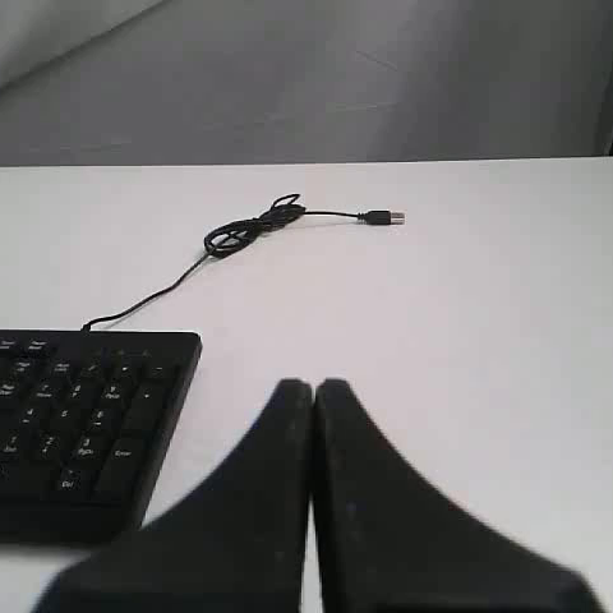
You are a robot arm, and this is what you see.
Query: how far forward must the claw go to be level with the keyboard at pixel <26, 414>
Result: approx. 19.0 centimeters
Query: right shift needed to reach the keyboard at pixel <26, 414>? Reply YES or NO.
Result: NO
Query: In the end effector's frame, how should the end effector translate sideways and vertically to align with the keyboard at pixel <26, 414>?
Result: left 14.6 centimeters, down 10.9 centimeters
